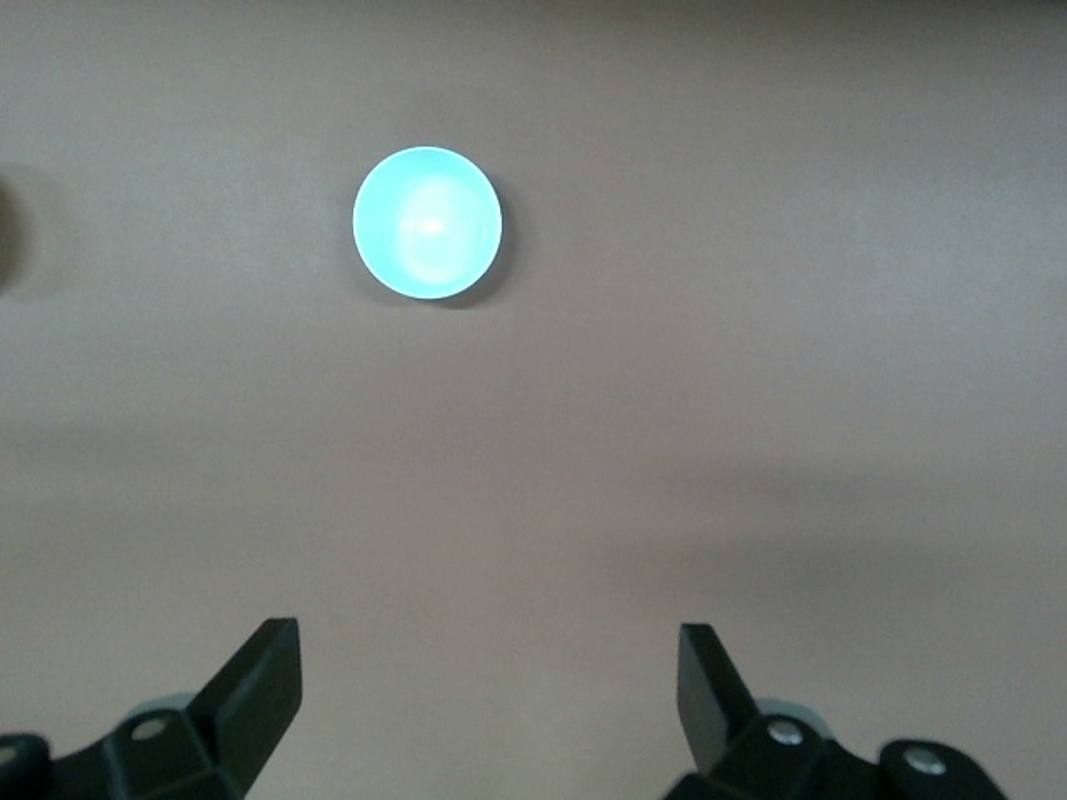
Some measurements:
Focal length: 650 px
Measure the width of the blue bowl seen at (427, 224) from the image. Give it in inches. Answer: The span of the blue bowl seen at (427, 224) from edge to edge is 4.7 inches.
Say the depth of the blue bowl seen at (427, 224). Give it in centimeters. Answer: Along the camera's viewing axis, the blue bowl seen at (427, 224) is 55.8 centimeters out.
